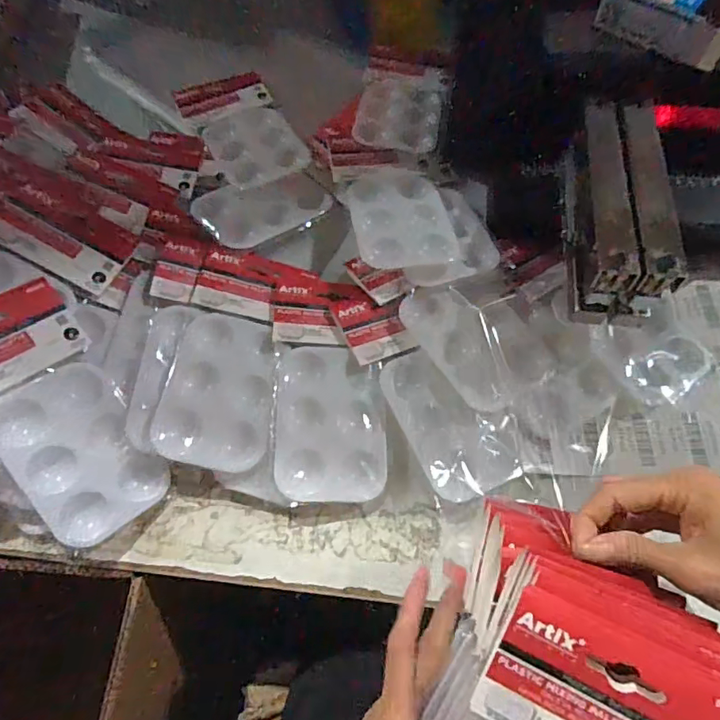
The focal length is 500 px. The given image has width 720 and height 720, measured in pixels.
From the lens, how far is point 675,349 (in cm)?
42.3

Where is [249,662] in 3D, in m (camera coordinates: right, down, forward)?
(-0.105, 0.288, 0.479)

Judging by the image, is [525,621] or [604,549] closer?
[525,621]

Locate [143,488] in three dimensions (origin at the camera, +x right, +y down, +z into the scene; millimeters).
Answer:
(-167, 99, 386)

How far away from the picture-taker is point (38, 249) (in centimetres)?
40.2

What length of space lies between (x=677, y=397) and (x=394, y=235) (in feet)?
0.885

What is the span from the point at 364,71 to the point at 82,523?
1.771 ft

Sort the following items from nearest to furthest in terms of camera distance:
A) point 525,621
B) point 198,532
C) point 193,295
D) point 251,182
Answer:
point 525,621 < point 198,532 < point 193,295 < point 251,182

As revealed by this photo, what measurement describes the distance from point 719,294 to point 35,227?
1.929 ft

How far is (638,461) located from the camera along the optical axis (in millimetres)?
396

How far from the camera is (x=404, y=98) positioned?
21.41 inches

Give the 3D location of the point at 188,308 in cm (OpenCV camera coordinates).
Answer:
(-14.5, -4.3, 42.6)

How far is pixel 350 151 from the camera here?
508 millimetres

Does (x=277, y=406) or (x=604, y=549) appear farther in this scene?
(x=277, y=406)

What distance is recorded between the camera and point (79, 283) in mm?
405

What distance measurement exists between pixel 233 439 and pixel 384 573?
0.153m

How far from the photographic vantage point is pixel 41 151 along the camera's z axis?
45.7cm

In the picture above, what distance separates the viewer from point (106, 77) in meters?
0.580

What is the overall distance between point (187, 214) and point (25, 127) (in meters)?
0.177

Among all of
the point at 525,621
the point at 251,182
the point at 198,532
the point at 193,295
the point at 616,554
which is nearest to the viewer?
the point at 525,621

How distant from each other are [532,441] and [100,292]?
0.368 meters

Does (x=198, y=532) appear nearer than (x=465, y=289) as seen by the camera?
Yes

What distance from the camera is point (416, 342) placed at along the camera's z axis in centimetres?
42.1
